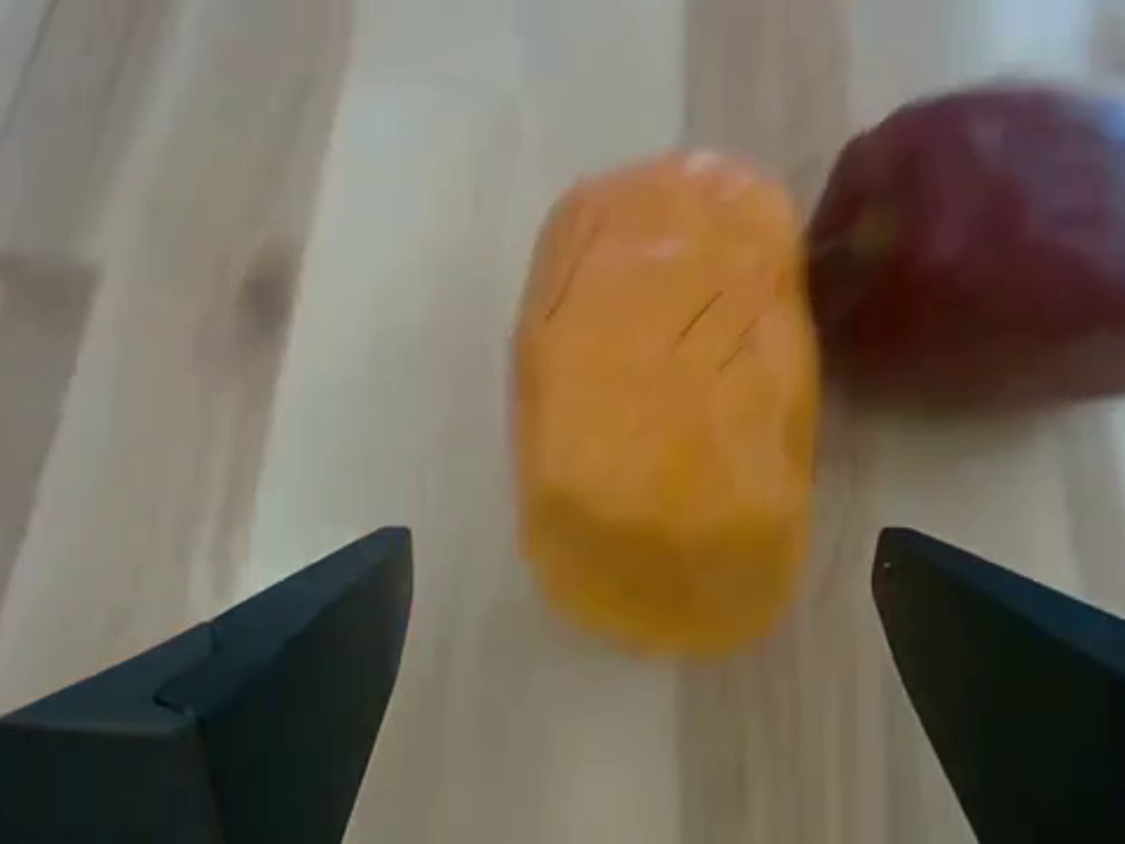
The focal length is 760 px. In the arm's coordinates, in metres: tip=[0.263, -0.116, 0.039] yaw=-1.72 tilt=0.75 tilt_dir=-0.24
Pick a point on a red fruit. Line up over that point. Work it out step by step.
Red fruit: at (1030, 235)
Going straight down, the gripper lands at: (652, 572)
Offset right in the image: about 0.064 m
Offset up in the image: about 0.054 m
Image right, in the arm's axes = (cos(yaw), sin(yaw)) = (cos(-1.72), sin(-1.72)) = (-0.149, -0.989)
Image up, in the arm's axes = (-sin(yaw), cos(yaw)) = (0.989, -0.149)
Move = offset right * image right + offset up * image up = 0.064 * (-0.149, -0.989) + 0.054 * (0.989, -0.149) = (0.044, -0.071) m
Target = tip + move = (0.263, -0.116) + (0.044, -0.071) = (0.307, -0.187) m
Length of the move = sqrt(0.044^2 + (-0.071)^2) = 0.084 m
Already lined up (within 0.02 m)? 0.084 >= 0.02, so no
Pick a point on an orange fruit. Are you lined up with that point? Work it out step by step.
Orange fruit: at (666, 399)
Going straight down, the gripper lands at: (652, 572)
Offset right in the image: about 0.002 m
Offset up in the image: about 0.025 m
Image right, in the arm's axes = (cos(yaw), sin(yaw)) = (cos(-1.72), sin(-1.72)) = (-0.149, -0.989)
Image up, in the arm's axes = (-sin(yaw), cos(yaw)) = (0.989, -0.149)
Move = offset right * image right + offset up * image up = 0.002 * (-0.149, -0.989) + 0.025 * (0.989, -0.149) = (0.024, -0.006) m
Target = tip + move = (0.263, -0.116) + (0.024, -0.006) = (0.287, -0.122) m
Length of the move = sqrt(0.024^2 + (-0.006)^2) = 0.025 m
Lined up (within 0.02 m)? 0.025 >= 0.02, so no
